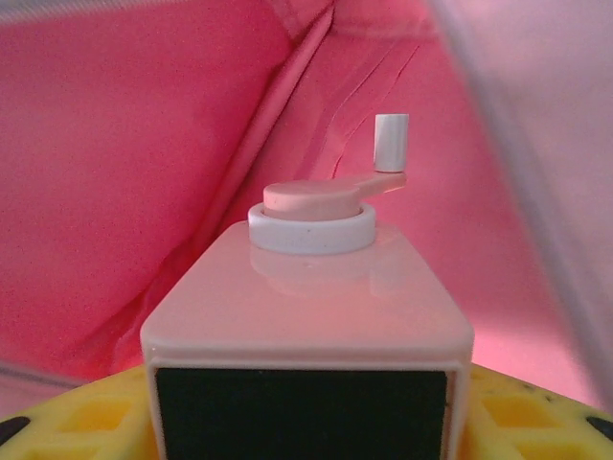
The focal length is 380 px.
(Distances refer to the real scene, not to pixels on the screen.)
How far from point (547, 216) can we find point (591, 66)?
0.213 feet

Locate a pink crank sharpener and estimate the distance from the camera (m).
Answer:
(306, 287), 0.073 m

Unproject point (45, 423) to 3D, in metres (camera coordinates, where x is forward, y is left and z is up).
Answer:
(0.063, 0.044, -0.032)

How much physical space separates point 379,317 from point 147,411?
0.144ft

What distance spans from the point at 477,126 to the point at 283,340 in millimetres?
187

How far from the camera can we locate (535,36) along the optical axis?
6.94 inches

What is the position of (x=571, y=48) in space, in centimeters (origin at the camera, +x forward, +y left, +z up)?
(16.4, -11.7, 8.2)

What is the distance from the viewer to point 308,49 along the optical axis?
0.286 metres

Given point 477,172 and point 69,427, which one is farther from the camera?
point 477,172

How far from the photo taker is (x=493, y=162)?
7.60 inches

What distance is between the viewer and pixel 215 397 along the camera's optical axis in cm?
5.8

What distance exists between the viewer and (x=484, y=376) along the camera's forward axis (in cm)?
7.8

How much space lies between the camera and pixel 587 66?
0.159 m

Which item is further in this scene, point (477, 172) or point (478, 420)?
point (477, 172)

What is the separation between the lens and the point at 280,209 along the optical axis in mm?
90

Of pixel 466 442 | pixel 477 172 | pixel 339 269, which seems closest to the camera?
pixel 466 442

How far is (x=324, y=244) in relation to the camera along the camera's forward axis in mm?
88
